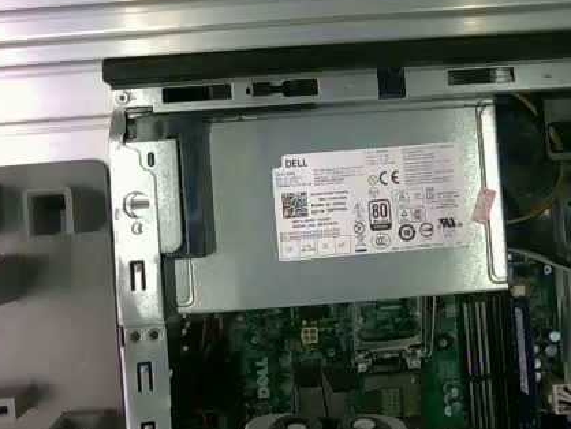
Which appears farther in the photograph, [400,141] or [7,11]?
[7,11]

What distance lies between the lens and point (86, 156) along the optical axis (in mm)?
374

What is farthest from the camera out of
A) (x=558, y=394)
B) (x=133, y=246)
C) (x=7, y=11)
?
(x=7, y=11)

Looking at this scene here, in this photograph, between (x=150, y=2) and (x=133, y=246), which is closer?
(x=133, y=246)

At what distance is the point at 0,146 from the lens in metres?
0.373

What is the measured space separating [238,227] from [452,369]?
217 mm

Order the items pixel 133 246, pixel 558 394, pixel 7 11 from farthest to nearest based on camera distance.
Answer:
1. pixel 7 11
2. pixel 558 394
3. pixel 133 246

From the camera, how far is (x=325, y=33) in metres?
0.377

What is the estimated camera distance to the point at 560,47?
0.210 meters

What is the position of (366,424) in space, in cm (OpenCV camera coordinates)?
(1.8, 4.6, 12.1)

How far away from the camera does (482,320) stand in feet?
1.175

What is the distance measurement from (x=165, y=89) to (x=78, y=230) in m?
0.164

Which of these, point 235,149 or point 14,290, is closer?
point 235,149

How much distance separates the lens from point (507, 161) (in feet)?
1.219

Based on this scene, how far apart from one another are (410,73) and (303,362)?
215 millimetres

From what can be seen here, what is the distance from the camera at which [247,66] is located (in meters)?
0.206

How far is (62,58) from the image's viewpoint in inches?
14.67

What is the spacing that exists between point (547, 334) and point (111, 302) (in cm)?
29.1

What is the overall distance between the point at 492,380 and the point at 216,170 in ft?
0.819

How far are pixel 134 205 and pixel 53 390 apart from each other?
0.225 metres

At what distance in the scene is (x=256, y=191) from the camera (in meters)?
0.219

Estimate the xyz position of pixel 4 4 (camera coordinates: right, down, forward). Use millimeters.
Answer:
(-198, -148, 371)

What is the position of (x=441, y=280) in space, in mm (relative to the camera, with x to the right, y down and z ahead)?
(63, 27, 222)
